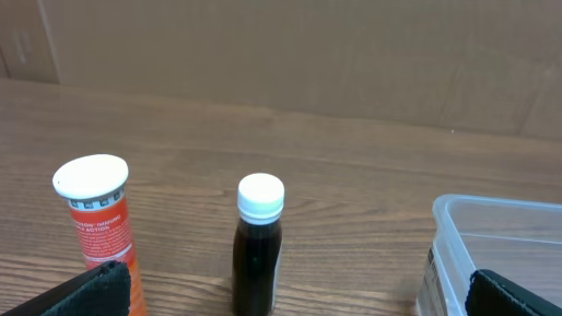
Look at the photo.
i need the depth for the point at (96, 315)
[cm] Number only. 8.3
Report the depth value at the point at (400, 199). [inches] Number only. 16.2
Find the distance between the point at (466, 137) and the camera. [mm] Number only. 576
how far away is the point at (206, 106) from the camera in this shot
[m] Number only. 0.596
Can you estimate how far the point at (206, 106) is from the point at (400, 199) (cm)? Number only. 34.9
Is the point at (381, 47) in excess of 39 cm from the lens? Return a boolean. True
